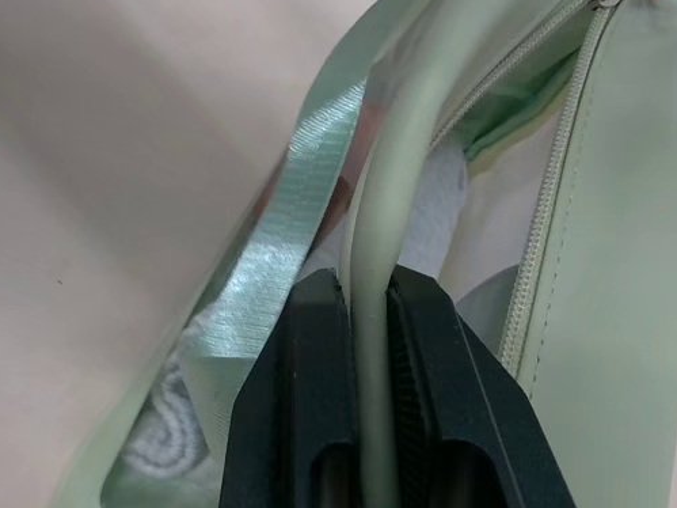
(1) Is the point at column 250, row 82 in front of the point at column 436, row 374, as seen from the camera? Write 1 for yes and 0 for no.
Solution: 0
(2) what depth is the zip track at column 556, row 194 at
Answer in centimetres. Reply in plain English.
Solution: In camera coordinates, the zip track at column 556, row 194 has a depth of 10.7 cm.
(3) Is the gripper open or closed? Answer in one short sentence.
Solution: The gripper is closed around a pale green, rounded strip.
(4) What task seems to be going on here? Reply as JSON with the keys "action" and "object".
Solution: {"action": "gripping", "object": "pale green bag handle"}
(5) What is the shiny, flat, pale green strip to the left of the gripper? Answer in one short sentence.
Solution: It is a fabric strap or ribbon.
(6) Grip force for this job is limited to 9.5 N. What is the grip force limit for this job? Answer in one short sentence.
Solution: The grip force limit is 9.5 N.
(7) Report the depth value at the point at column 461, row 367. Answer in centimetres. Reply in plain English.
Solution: From the viewpoint of this photo, the point at column 461, row 367 is 6.8 cm away.
